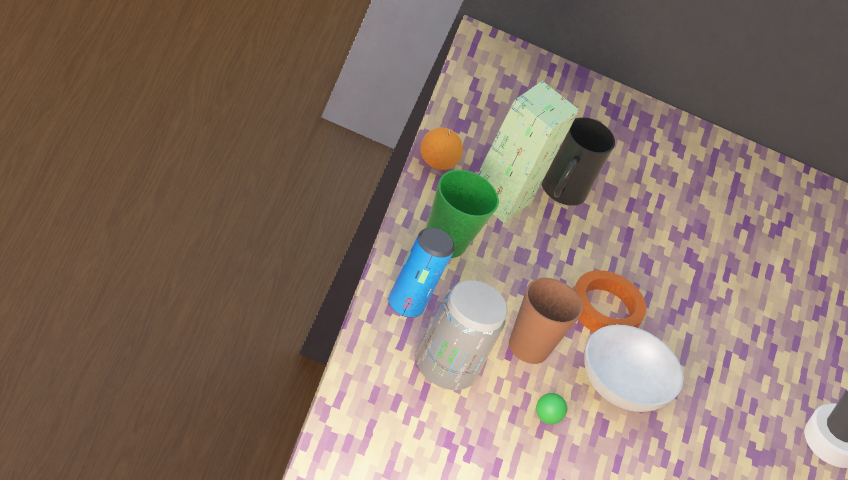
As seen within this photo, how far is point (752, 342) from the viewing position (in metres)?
4.306

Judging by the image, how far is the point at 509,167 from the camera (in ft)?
13.938

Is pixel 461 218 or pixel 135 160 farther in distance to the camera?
pixel 135 160

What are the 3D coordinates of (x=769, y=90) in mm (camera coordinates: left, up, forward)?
(-529, 229, 4560)

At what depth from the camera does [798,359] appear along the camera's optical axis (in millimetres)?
4314

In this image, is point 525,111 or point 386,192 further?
point 386,192

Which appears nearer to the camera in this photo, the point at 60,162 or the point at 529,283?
the point at 529,283

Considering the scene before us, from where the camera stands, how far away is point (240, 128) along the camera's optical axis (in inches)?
216.49

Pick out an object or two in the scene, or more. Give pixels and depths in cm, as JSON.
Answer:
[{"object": "bowl", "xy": [632, 368], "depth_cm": 417.7}, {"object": "cup", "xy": [462, 207], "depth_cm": 423.1}]

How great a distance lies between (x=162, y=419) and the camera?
16.238ft

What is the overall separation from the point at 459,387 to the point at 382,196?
902 millimetres

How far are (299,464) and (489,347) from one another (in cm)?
31.8

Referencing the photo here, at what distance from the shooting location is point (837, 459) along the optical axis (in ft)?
13.686

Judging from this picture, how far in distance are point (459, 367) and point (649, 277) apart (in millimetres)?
449

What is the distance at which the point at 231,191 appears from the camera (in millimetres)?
5377

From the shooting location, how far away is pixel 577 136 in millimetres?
4373

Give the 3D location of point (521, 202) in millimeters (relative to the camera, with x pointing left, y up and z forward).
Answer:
(-141, 54, 4304)

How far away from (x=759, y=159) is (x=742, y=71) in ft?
0.478
